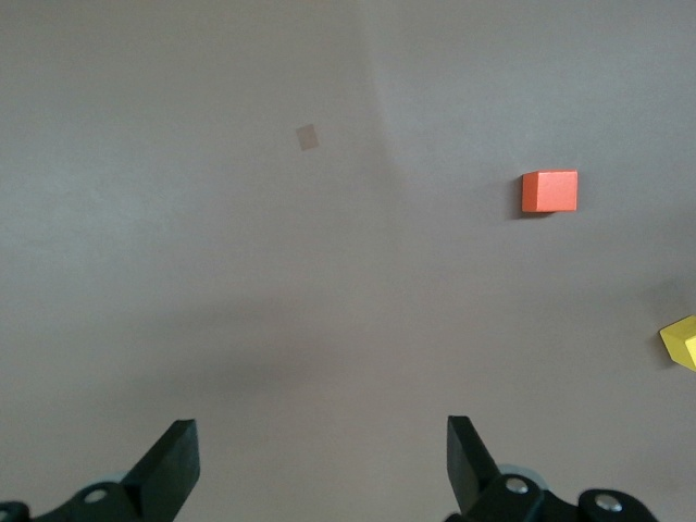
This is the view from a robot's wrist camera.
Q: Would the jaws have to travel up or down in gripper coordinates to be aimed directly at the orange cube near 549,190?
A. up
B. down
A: A
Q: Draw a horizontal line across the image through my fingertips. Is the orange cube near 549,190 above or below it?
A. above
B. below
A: A
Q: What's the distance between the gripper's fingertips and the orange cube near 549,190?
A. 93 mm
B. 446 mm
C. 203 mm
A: B
